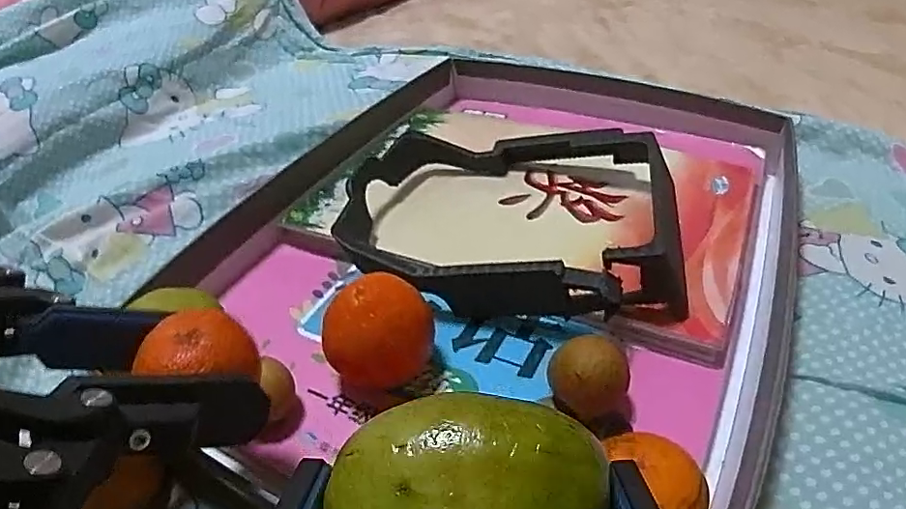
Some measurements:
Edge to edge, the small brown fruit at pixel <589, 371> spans 26 mm.
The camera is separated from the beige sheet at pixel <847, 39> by 547 mm.
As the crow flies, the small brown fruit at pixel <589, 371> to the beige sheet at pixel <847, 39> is 644 mm.
